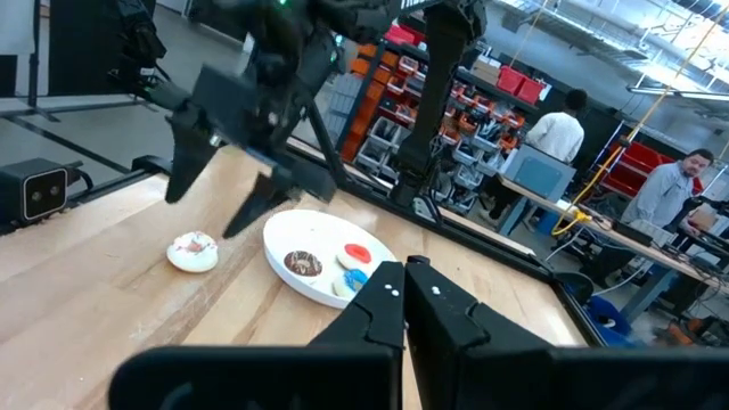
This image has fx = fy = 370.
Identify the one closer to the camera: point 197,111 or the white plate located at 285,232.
Point 197,111.
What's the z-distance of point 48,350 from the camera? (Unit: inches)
9.9 in.
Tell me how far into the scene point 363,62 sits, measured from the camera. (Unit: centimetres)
242.7 cm.
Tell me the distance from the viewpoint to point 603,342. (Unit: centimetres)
60.5 cm.
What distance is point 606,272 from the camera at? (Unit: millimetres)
3367 mm.
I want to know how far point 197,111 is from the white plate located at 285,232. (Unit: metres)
0.214 m.
